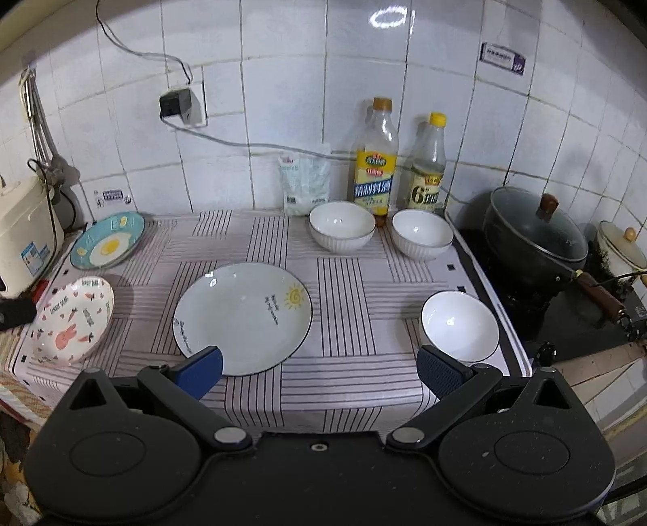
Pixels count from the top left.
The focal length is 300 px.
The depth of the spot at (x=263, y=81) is 43.9 cm.
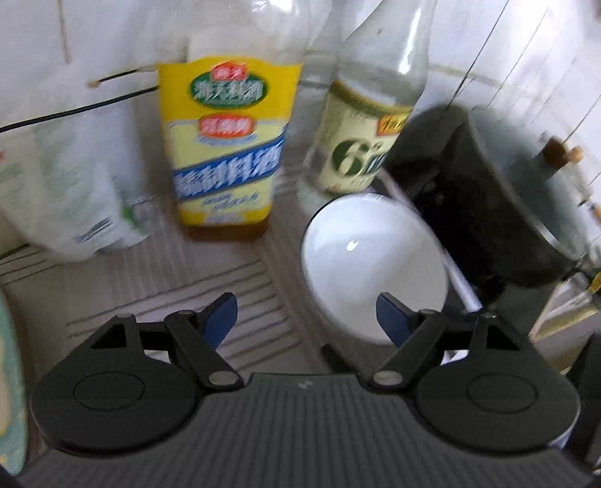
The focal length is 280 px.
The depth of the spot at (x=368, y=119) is 16.9 cm.
